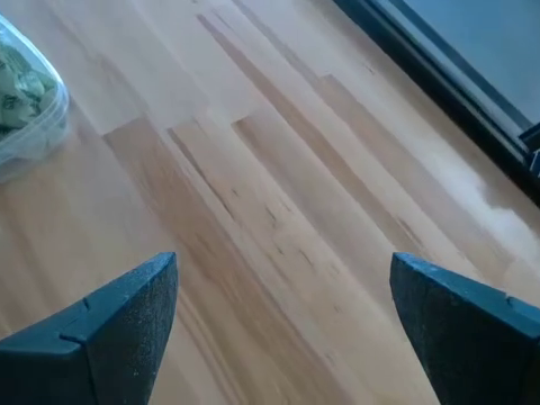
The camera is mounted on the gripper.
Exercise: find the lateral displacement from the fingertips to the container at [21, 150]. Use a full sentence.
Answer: The side-to-side move that centers the gripper on the container is 15.8 centimeters left.
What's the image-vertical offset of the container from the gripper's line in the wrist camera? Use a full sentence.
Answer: In the wrist camera image, the vertical offset of the container from the gripper's pointing line is 0.7 centimeters up.
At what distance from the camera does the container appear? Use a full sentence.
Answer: The depth of the container is 22.9 centimeters.
